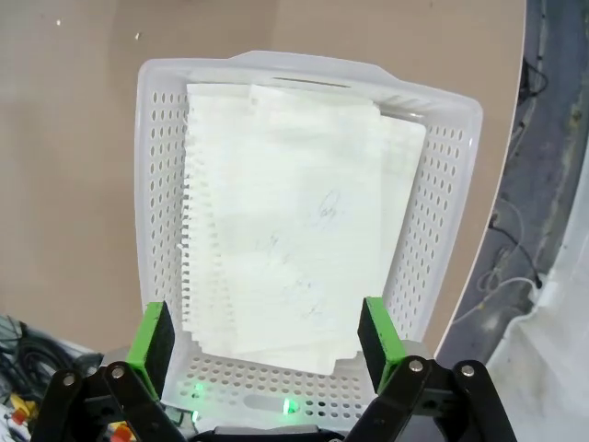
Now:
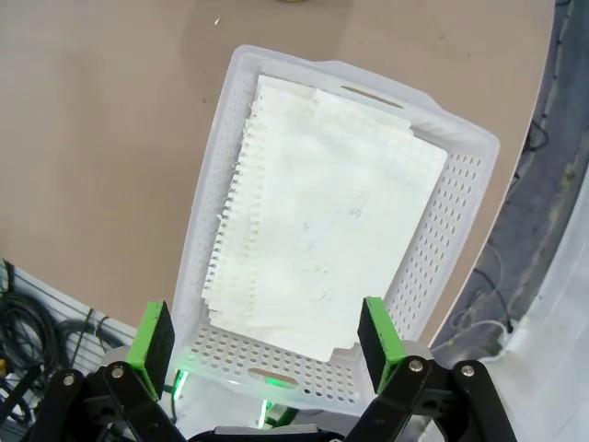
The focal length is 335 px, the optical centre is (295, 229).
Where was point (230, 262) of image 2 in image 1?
[202, 291]
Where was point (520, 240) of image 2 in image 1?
[536, 191]
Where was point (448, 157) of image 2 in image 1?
[427, 132]
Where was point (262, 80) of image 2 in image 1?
[191, 89]
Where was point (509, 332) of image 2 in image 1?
[538, 288]
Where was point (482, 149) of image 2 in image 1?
[463, 118]
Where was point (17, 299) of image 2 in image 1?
[32, 343]
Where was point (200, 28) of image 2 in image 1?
[121, 46]
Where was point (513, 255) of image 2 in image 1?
[532, 207]
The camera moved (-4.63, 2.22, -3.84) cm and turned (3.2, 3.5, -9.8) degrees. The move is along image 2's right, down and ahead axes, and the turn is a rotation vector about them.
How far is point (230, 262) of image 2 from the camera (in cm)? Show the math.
Same point in image 1: (202, 291)
Lens distortion: small
Without the rotation = (202, 291) rotated by (-3.2, -3.5, 9.8) degrees = (167, 293)
Parallax in x = 167 − 230 = -63 px
Pixels from centre = 167 − 295 = -128 px
Depth = (focal length × move right − pixels from centre × move ahead) / parallax = (335 × (-4.63) − (-128) × (-3.84)) / (-63) = (-1551.05 − 491.52) / (-63) = -2042.57 / (-63) = 32.4 cm
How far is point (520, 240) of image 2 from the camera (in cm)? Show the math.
Same point in image 1: (536, 191)
Lens distortion: too large to triangulate
Estimated depth ≈ 121.4 cm
